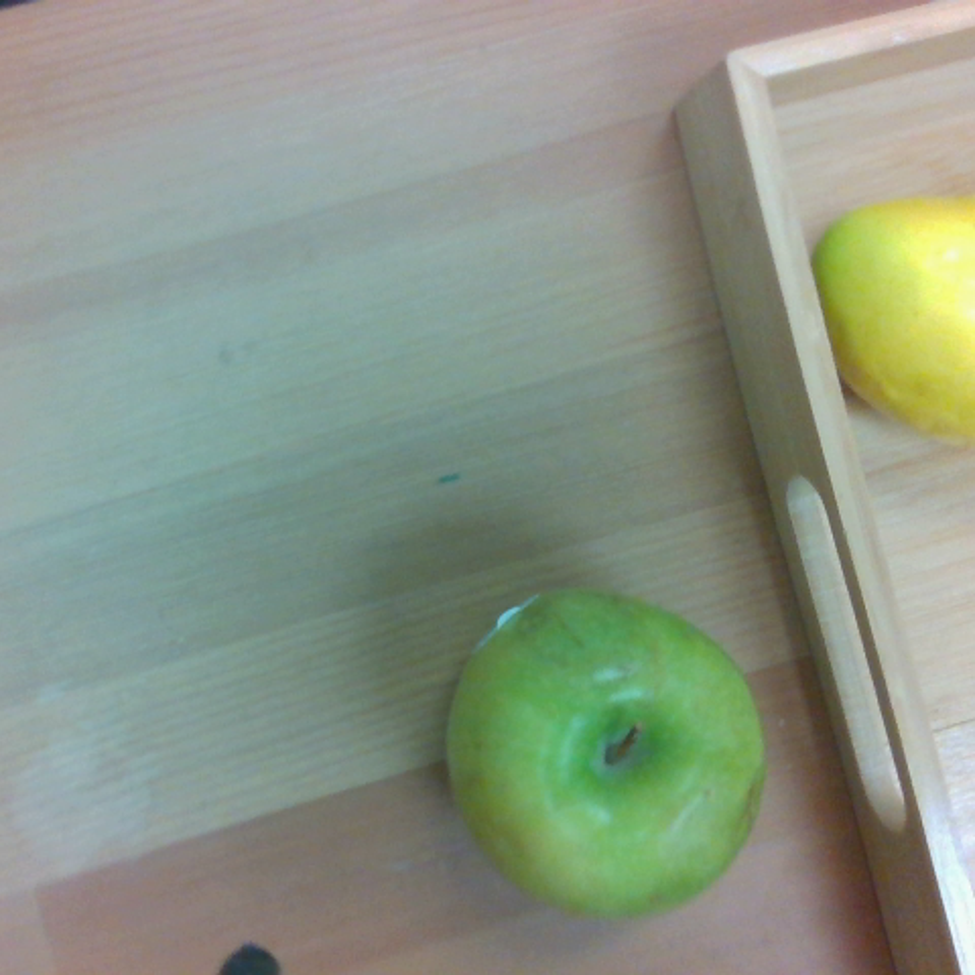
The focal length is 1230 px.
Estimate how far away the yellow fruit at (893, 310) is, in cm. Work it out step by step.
Real span ≈ 4.8 cm
Edge pixels: (893, 202), (893, 415)
Span in the image = 415 − 202 = 213 px
Distance from the camera = focal length × real span / span in the image = 1230 × 4.8 / 213 = 27.7 cm
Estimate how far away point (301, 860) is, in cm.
29.0
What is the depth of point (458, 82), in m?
0.30
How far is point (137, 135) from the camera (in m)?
0.29
